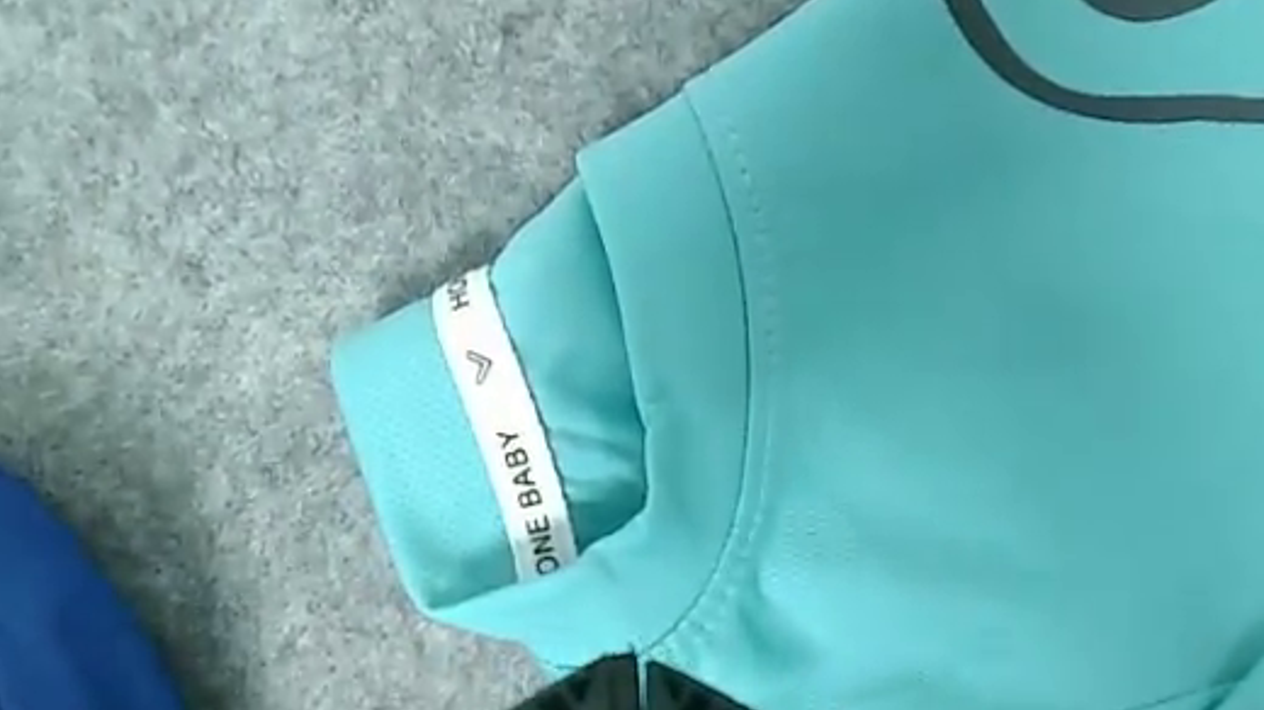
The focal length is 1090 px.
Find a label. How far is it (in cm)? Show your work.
Position in the image: (509, 460)
Opposite edges: (457, 280), (552, 569)
Span in the image = sqrt((552 - 457)^2 + (569 - 280)^2) = 304 px
True span ≈ 4.9 cm
Distance = focal length * true span / span in the image = 1090 * 4.9 / 304 = 17.6 cm
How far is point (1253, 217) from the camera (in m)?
0.179
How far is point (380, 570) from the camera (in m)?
0.201
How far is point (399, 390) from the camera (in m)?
0.178
